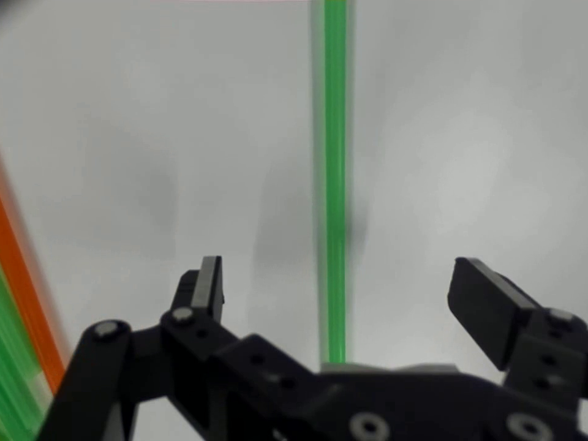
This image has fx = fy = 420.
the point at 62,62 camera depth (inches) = 5.6
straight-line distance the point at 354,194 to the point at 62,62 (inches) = 4.9
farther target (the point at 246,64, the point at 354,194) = point at 354,194
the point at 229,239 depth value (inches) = 6.9
